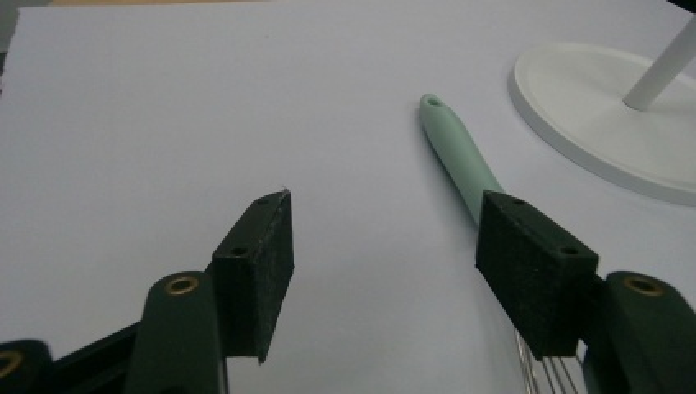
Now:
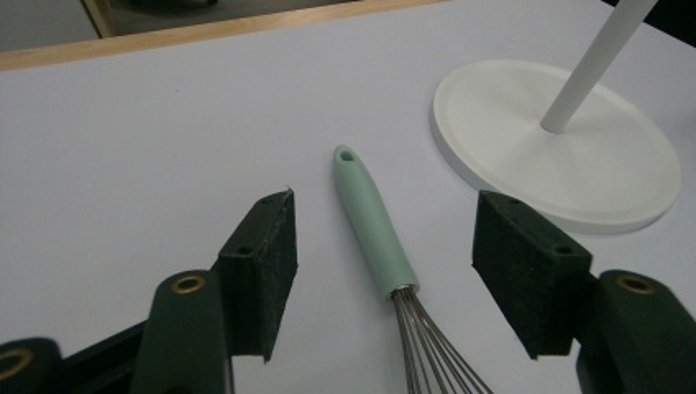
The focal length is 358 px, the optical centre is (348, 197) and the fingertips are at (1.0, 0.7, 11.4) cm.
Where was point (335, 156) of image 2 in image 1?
[422, 103]
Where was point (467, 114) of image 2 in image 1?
[548, 85]
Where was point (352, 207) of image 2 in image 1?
[442, 144]
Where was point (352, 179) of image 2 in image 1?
[441, 120]
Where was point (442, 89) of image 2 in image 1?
[522, 62]
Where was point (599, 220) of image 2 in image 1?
[690, 189]
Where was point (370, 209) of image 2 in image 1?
[462, 144]
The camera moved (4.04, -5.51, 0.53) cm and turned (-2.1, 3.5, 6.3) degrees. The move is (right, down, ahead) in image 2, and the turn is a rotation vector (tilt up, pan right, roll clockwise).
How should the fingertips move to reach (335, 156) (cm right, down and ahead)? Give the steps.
In image 1: (422, 103)
Lens distortion: small
Corrected for the turn = (422, 103) rotated by (2.1, -3.5, -6.3) degrees = (389, 83)
Parallax in y = 83 - 156 = -73 px
Pixels from centre = 83 - 197 = -114 px
Depth = (focal length × move down - pixels from centre × move ahead) / parallax = (358 × (-5.51) - (-114) × 0.53) / (-73) = (-1972.58 - (-60.42)) / (-73) = -1912.16 / (-73) = 26.2 cm
Right of the camera = (x - centre x) × depth / focal length = (335 - 348) × 26.2 / 358 = -1.0 cm
Down from the camera = (y - centre y) × depth / focal length = (156 - 197) × 26.2 / 358 = -3.0 cm
Offset = (right, down, depth) - fingertips = (-1.0, -3.0, 26.2) - (1.0, 0.7, 11.4) = (-2.0, -3.7, 14.8) cm
Would closing now pinch that exact spot? no
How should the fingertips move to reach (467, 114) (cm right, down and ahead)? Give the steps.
In image 1: (548, 85)
Lens distortion: small
Corrected for the turn = (548, 85) rotated by (2.1, -3.5, -6.3) degrees = (509, 54)
Parallax in y = 54 - 114 = -60 px
Pixels from centre = 54 - 197 = -143 px
Depth = (focal length × move down - pixels from centre × move ahead) / parallax = (358 × (-5.51) - (-143) × 0.53) / (-60) = (-1972.58 - (-75.79)) / (-60) = -1896.79 / (-60) = 31.6 cm
Right of the camera = (x - centre x) × depth / focal length = (467 - 348) × 31.6 / 358 = 10.5 cm
Down from the camera = (y - centre y) × depth / focal length = (114 - 197) × 31.6 / 358 = -7.3 cm
Offset = (right, down, depth) - fingertips = (10.5, -7.3, 31.6) - (1.0, 0.7, 11.4) = (9.5, -8.0, 20.2) cm
Would closing now pinch that exact spot? no
